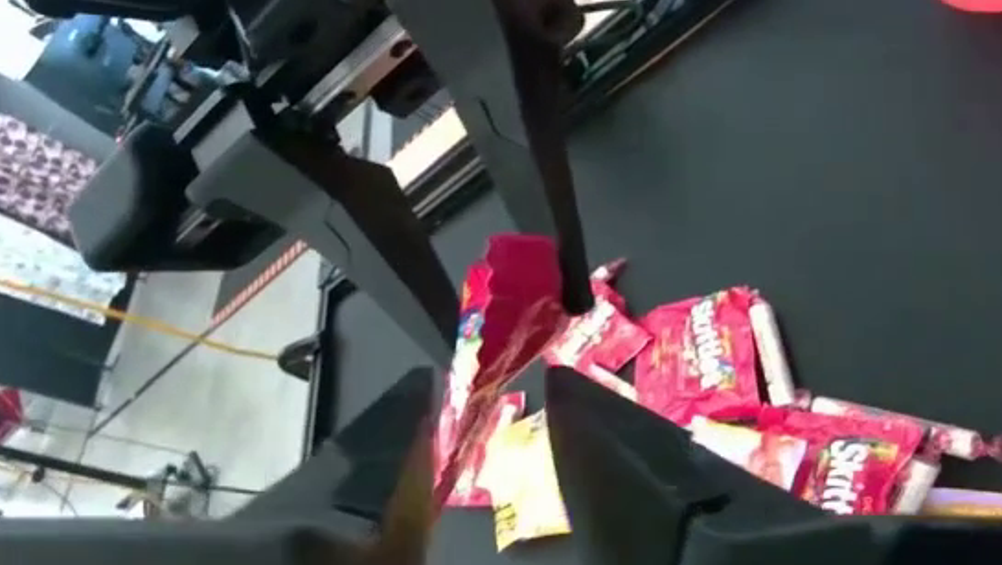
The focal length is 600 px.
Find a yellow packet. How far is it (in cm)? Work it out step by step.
Position in the image: (521, 481)
Endpoints: (509, 425), (533, 539)
Span in pixels = √((533 - 509)² + (539 - 425)²) = 116 px
Real span ≈ 7.4 cm
Distance from the camera = focal length · real span / span in pixels = 600 · 7.4 / 116 = 38.3 cm
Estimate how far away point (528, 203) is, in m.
0.127
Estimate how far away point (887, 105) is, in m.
0.343
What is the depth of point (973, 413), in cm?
25.5
